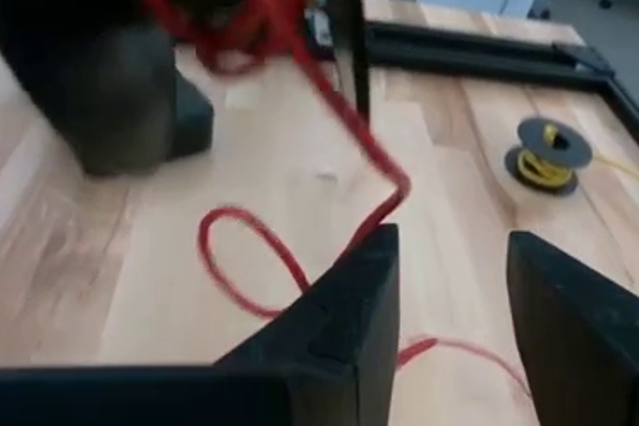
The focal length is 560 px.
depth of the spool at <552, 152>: 46.7 cm
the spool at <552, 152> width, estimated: 5.2 cm
